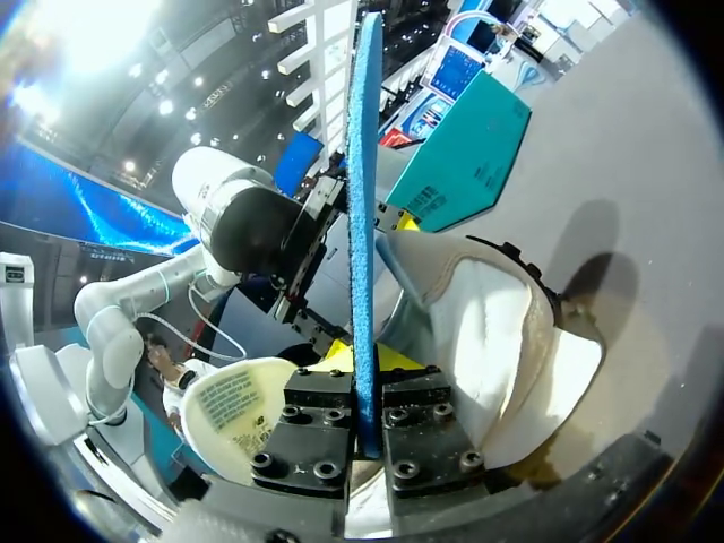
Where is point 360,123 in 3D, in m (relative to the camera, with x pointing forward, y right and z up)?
(0.067, -0.002, 0.043)

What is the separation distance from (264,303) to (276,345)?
50.2 cm

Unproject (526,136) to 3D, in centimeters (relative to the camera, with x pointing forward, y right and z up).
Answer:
(32.6, 29.2, 22.9)

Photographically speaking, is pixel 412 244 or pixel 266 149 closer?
pixel 412 244

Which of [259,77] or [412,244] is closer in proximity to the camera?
[412,244]

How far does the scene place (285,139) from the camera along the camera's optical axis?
19.791 feet

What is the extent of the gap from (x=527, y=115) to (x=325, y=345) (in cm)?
54.5

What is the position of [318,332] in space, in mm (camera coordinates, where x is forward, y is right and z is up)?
(184, -39, -57)

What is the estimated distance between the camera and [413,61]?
565.7 centimetres

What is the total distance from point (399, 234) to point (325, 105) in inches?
294.24

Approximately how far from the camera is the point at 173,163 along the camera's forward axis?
385.8cm

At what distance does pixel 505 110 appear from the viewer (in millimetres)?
336

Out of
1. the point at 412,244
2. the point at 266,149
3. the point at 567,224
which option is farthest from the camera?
the point at 266,149

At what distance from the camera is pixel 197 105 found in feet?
11.216

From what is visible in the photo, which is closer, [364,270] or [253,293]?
[364,270]

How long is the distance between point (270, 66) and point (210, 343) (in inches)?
232.54

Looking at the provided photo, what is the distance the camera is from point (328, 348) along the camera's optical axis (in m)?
0.178

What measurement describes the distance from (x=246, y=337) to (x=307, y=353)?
2.404ft

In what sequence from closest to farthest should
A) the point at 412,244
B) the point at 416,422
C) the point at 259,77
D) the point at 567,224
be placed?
1. the point at 416,422
2. the point at 412,244
3. the point at 567,224
4. the point at 259,77

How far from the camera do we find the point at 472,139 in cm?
31.7

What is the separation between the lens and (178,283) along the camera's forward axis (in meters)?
0.486

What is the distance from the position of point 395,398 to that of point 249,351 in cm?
280.4

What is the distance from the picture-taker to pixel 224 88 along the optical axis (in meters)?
3.620
